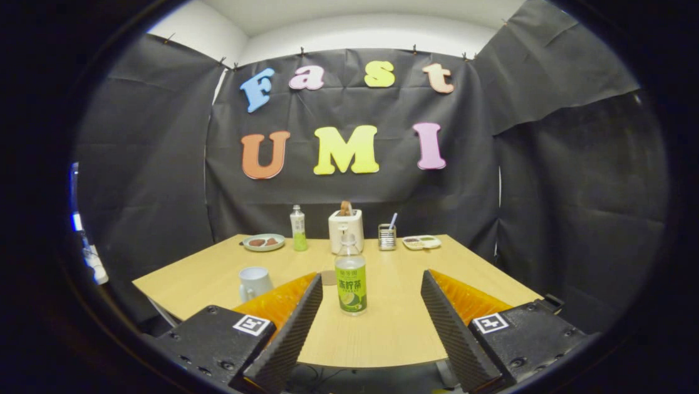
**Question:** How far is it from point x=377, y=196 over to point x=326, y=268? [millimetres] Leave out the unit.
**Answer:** 534

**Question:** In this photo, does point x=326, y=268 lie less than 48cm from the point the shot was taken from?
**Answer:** no

